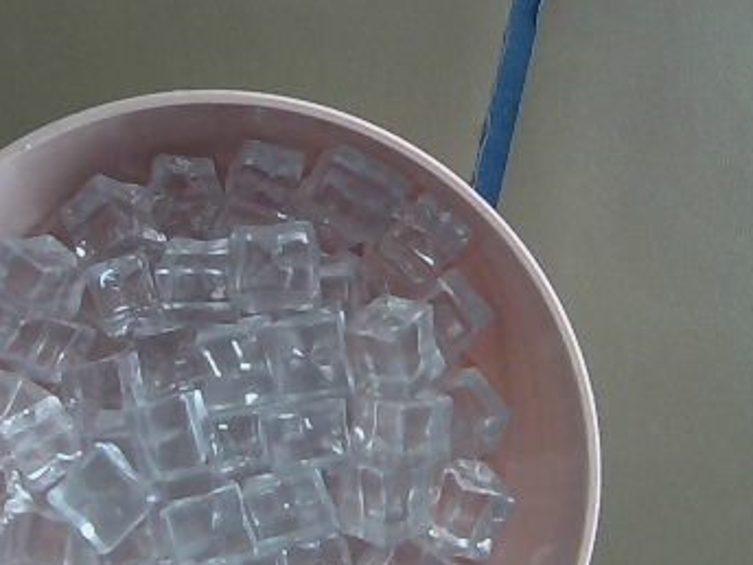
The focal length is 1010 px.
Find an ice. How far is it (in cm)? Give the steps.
Position in the image: (476, 506)
Endpoints: (449, 550), (489, 470)
Apparent span = √((489 - 449)² + (550 - 470)²) = 89 px
Physical span ≈ 2.7 cm
Distance = focal length · physical span / apparent span = 1010 · 2.7 / 89 = 30.6 cm
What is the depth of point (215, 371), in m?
0.305
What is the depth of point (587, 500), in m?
0.264
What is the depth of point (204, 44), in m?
0.352
